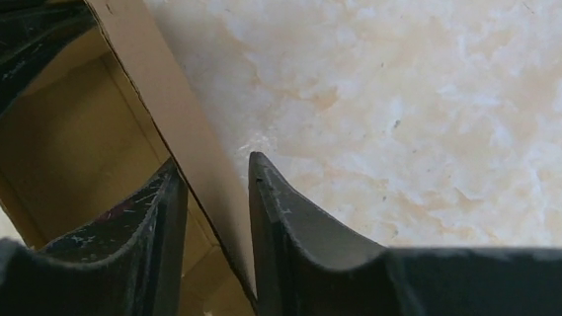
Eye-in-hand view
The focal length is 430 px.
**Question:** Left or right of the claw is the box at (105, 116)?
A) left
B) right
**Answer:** A)

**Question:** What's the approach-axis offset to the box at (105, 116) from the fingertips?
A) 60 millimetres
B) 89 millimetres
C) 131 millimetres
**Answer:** B)

